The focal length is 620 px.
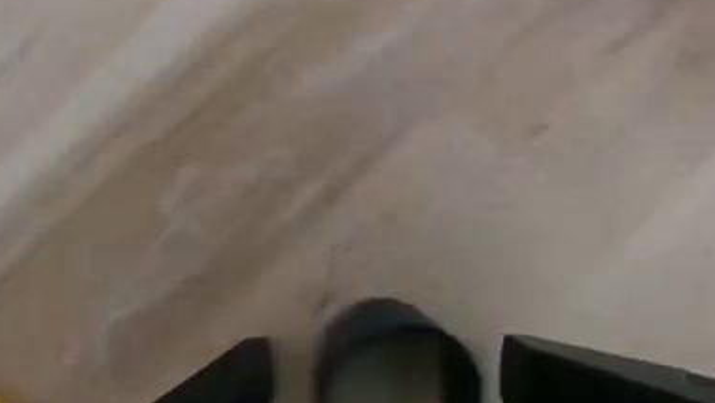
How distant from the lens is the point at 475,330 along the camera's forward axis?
10.9cm

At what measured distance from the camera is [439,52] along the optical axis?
106 millimetres

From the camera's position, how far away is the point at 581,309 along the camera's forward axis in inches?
4.45

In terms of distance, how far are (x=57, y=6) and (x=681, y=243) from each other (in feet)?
0.376

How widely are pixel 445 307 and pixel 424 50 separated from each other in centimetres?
4.4

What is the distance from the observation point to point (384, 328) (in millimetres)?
105

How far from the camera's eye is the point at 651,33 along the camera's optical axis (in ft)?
0.370

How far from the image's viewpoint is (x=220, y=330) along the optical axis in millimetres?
101

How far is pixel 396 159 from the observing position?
10.5 centimetres

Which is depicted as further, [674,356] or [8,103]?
[674,356]

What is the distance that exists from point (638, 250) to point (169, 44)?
90 millimetres

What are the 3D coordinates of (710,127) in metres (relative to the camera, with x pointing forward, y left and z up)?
(0.116, -0.064, 0.013)

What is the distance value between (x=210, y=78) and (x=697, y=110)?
0.283ft

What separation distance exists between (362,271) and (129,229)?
0.129 ft

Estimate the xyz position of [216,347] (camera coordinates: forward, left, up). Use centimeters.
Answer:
(10.1, 2.4, -2.5)

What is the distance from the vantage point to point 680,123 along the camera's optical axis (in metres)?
0.115

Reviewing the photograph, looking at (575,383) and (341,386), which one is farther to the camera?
(341,386)

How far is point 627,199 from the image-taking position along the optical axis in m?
0.114

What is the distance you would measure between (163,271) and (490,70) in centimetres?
6.5

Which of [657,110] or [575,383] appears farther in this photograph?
[657,110]

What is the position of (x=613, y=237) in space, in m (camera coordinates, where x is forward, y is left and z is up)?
(0.114, -0.046, -0.007)
